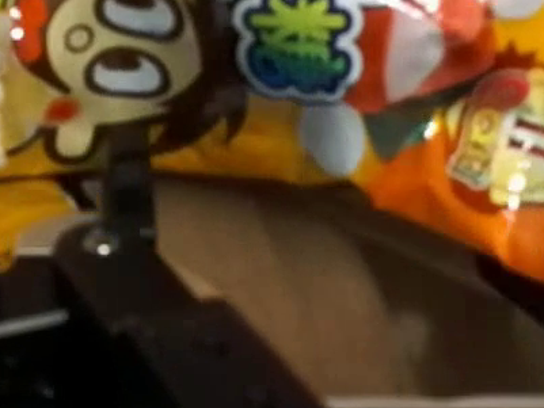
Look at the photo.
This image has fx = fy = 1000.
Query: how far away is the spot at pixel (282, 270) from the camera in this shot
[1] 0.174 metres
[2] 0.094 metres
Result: 1
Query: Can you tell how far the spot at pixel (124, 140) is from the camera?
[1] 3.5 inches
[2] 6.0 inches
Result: 2
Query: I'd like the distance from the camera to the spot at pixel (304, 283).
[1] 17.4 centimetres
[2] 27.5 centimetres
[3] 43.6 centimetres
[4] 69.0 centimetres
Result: 1
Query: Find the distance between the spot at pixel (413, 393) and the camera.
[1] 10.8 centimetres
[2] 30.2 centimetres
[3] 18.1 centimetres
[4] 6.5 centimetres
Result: 3
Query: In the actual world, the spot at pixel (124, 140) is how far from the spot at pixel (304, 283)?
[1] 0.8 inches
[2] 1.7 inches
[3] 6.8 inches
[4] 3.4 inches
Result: 2
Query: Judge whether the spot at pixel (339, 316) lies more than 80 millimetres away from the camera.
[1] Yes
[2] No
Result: 1
